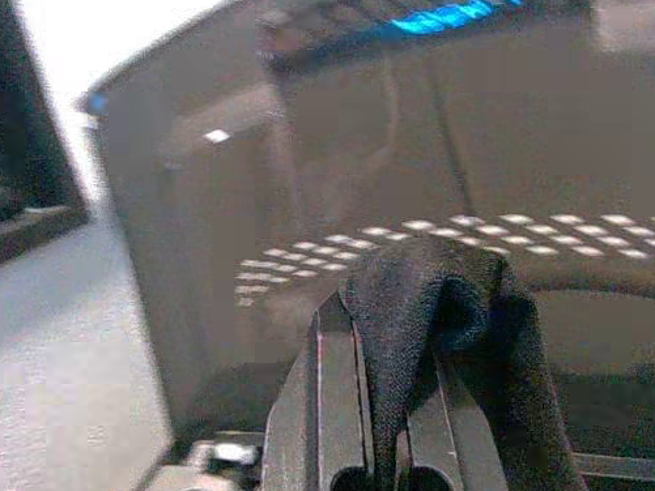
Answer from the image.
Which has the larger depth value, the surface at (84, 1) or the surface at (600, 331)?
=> surface at (84, 1)
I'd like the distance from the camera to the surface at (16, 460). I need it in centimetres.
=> 42.6
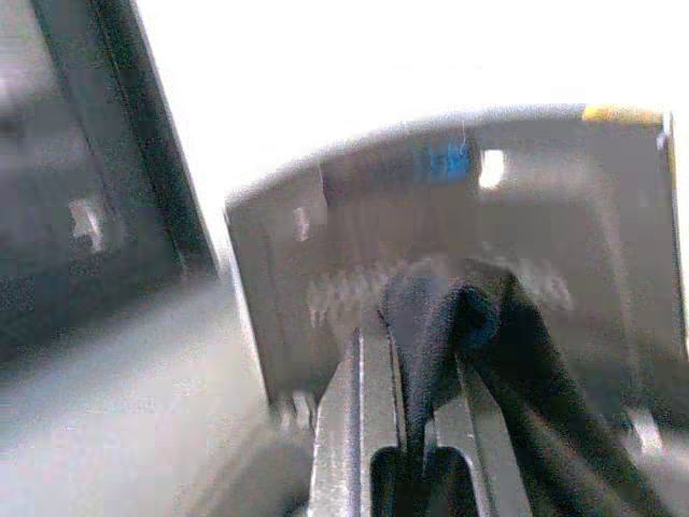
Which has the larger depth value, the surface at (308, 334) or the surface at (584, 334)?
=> surface at (308, 334)
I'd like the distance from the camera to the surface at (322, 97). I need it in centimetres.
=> 53.3
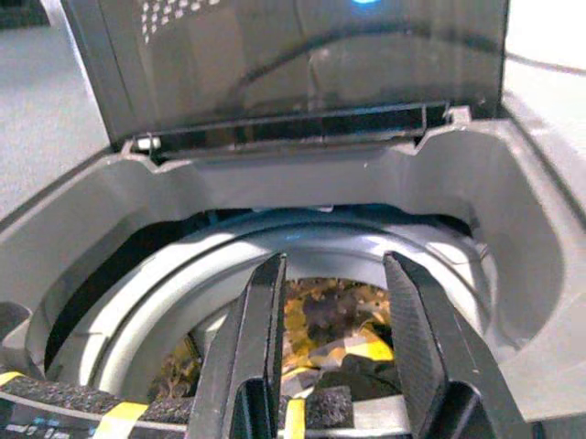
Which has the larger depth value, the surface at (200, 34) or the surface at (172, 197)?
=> surface at (172, 197)
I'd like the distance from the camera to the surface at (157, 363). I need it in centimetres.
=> 44.8
